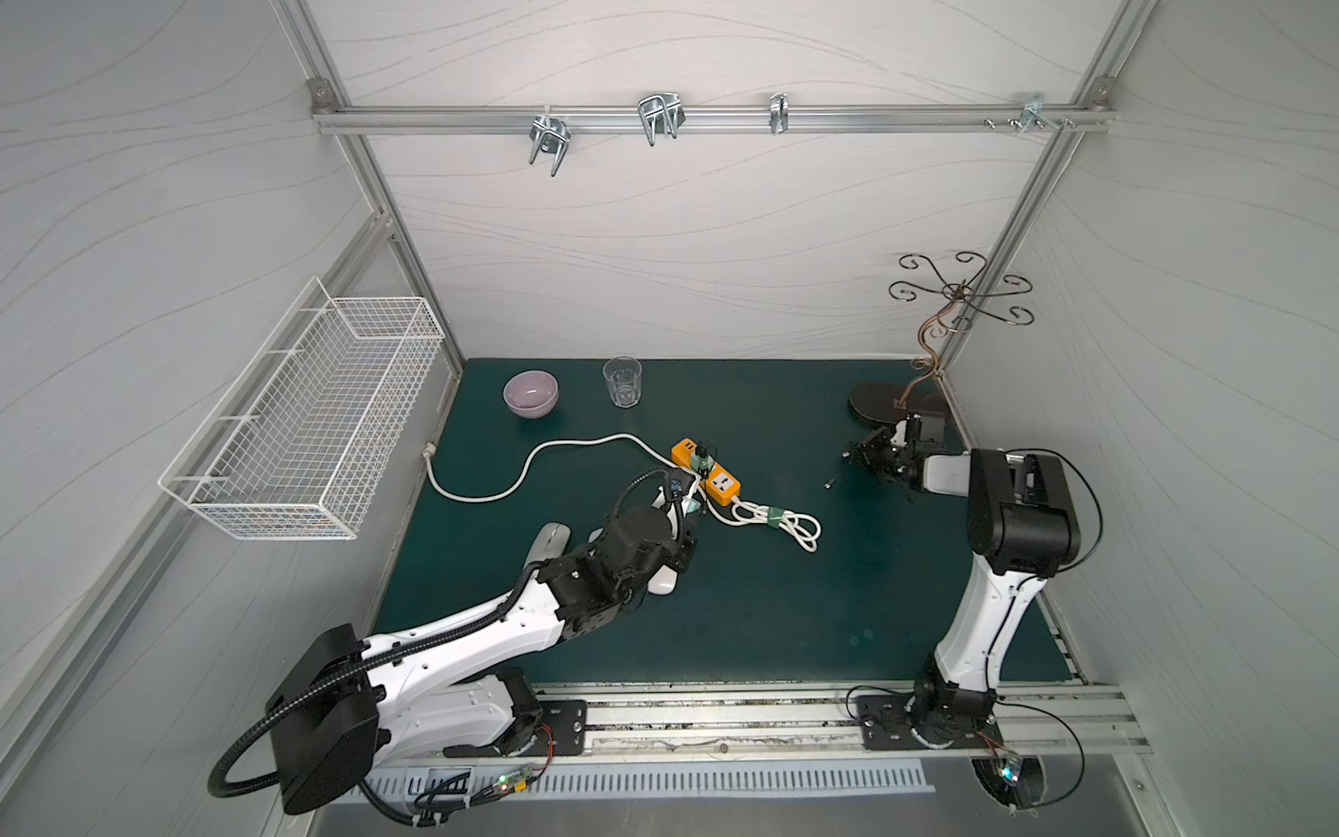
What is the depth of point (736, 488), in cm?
98.8
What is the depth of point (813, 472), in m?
1.016
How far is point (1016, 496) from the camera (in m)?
0.614
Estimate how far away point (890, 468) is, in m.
0.928
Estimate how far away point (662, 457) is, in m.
1.051
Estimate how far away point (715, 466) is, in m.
1.009
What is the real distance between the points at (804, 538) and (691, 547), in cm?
33.5
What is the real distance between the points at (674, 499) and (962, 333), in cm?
89.0
